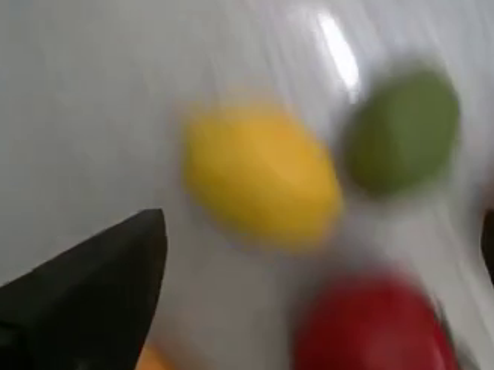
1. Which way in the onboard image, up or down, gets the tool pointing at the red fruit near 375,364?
Move the hand down.
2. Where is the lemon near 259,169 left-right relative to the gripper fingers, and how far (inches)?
It comes to 0.7 in left.
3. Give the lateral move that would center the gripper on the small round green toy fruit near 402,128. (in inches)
1.5 in right, roughly.
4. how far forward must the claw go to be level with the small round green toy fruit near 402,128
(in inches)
3.4 in.
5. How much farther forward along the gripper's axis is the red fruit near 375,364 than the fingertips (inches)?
Approx. 1.4 in.
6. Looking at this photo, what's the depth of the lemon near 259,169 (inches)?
The depth is 7.3 in.
